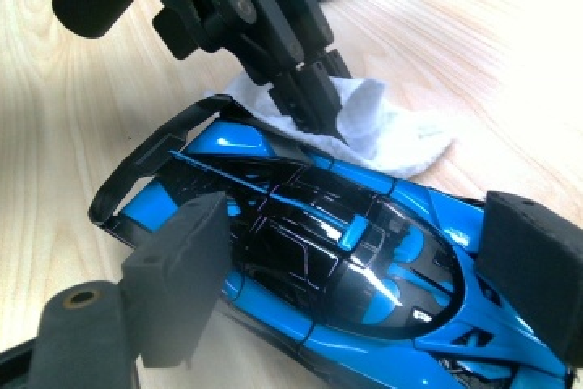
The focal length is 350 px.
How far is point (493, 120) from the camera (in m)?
0.17
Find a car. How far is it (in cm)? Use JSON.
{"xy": [355, 287], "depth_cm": 9.6}
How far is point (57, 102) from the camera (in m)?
0.22
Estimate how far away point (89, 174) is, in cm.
17.4
